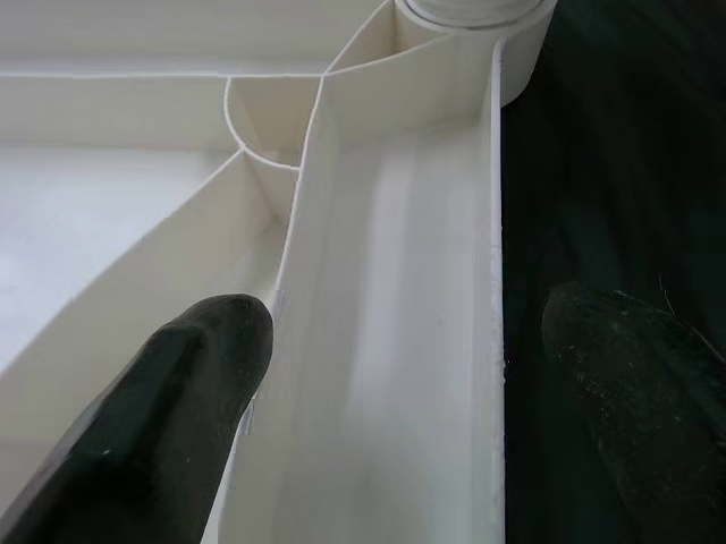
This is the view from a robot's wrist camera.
[INFO] nearest pick (the point at (182, 75), the point at (664, 495)): The point at (664, 495)
[INFO] the point at (412, 495) depth value: 125 mm
[INFO] nearer item, the point at (478, 54) vs the point at (624, 442): The point at (624, 442)
[INFO] direct distance the point at (664, 495)–the point at (624, 442): 10 mm
[INFO] distance camera to the point at (381, 355): 148 mm
